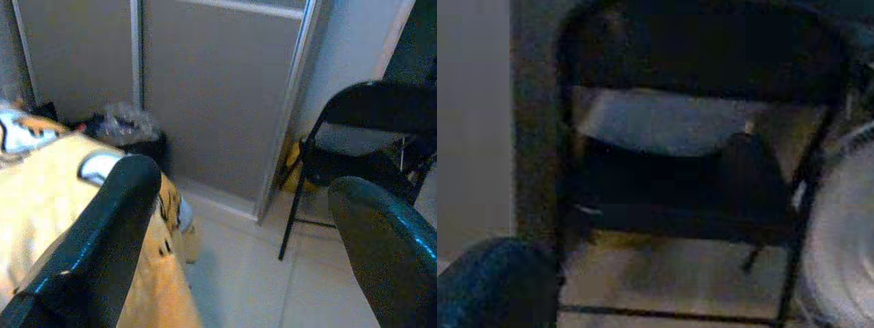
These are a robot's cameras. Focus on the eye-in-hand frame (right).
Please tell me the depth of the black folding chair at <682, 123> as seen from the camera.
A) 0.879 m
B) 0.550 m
A)
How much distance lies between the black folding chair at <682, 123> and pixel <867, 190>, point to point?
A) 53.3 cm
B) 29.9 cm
B)
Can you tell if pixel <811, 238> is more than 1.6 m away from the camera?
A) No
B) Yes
A)
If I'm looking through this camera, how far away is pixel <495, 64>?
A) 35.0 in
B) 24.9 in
A)
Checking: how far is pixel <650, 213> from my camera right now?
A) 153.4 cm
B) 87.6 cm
B)
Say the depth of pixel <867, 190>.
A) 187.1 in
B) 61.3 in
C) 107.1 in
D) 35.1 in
D)
